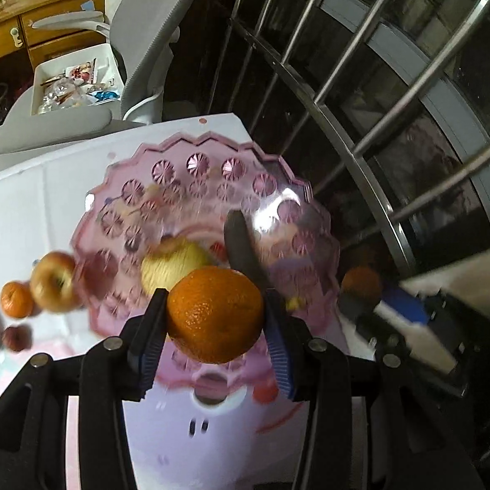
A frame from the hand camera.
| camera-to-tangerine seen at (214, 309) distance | 9 centimetres |
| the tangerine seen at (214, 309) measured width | 4 centimetres |
